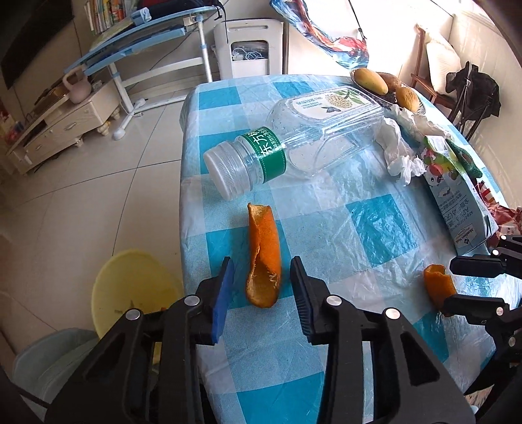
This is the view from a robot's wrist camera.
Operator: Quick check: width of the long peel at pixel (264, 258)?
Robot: 1.8 cm
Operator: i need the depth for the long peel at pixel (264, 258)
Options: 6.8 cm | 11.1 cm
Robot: 11.1 cm
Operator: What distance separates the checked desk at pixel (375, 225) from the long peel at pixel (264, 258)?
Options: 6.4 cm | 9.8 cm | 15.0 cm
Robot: 9.8 cm
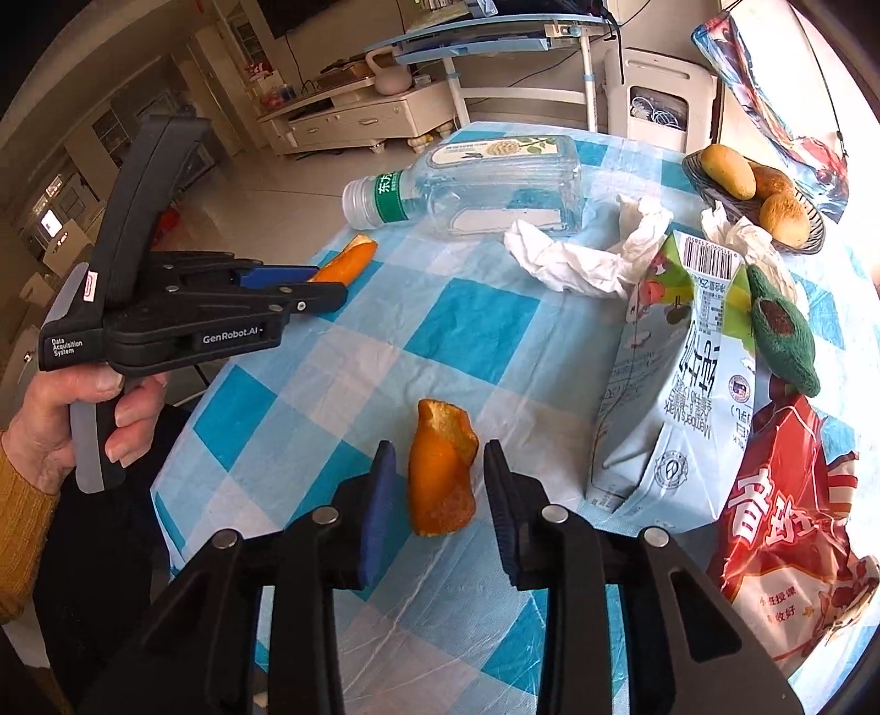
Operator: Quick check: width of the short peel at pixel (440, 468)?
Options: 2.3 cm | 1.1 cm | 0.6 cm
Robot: 2.3 cm
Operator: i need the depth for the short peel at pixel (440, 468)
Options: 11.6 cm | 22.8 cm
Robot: 11.6 cm
